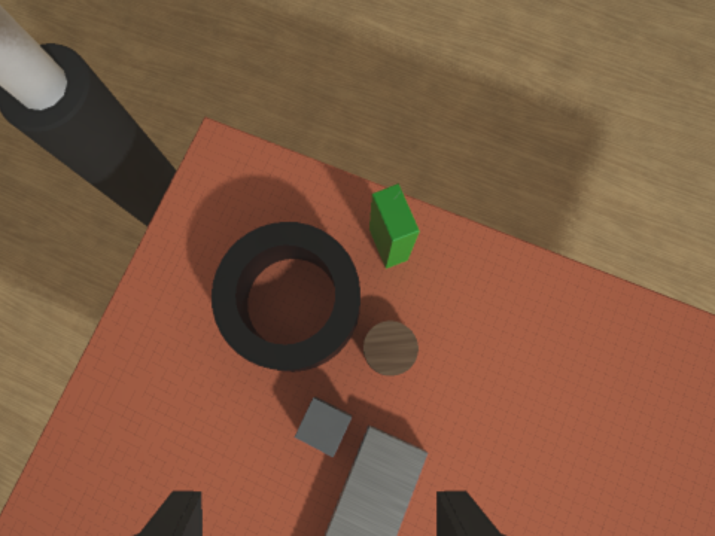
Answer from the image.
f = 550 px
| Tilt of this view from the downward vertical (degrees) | 12 |
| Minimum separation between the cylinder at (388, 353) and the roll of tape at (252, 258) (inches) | 0.4 |
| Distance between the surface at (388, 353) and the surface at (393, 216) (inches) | 4.4 |
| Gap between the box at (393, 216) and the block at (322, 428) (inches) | 4.7 |
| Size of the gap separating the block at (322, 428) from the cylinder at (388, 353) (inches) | 1.5 |
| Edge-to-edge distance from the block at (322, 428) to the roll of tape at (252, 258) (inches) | 0.9 |
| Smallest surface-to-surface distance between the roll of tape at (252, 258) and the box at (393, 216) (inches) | 1.0 |
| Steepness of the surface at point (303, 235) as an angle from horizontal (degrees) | 0 |
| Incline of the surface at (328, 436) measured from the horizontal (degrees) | 0 |
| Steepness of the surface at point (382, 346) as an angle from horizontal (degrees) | 0 |
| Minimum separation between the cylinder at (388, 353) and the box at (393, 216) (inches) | 1.8 |
